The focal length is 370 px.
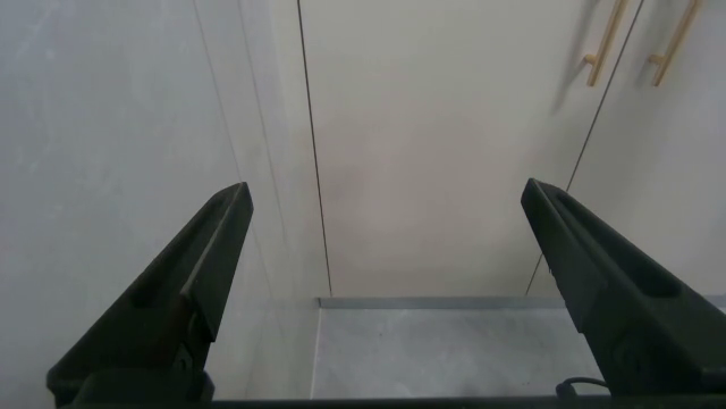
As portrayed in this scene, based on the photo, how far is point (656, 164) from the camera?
1.872 feet

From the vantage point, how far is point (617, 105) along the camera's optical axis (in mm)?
508

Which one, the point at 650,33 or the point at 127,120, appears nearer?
the point at 127,120

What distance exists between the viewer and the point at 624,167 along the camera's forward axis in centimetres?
57.5

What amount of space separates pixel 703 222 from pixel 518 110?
0.412 m

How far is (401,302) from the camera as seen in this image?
82.5 centimetres

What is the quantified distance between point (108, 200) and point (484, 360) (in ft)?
2.485

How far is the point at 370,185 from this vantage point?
59.9cm

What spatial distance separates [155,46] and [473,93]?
1.315 ft

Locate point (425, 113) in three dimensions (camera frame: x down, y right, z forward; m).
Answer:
(-0.136, 0.090, 0.521)

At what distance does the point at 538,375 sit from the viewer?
0.734 meters

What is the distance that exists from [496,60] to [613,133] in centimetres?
22.0

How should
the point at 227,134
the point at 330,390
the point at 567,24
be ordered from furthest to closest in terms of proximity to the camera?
the point at 330,390
the point at 567,24
the point at 227,134

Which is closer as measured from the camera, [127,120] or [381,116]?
[127,120]

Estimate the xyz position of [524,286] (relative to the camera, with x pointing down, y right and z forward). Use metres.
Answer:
(0.158, 0.334, 0.758)

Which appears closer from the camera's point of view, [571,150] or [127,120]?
[127,120]

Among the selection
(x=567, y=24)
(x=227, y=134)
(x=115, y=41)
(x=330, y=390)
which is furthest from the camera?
(x=330, y=390)

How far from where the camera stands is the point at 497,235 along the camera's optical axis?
67.0 centimetres

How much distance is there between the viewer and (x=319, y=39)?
1.506 ft

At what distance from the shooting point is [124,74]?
0.184 metres

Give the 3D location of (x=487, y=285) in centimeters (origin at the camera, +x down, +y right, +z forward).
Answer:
(15.6, 25.8, 76.2)

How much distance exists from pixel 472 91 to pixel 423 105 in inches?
2.63

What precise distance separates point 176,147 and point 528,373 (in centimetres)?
77.0
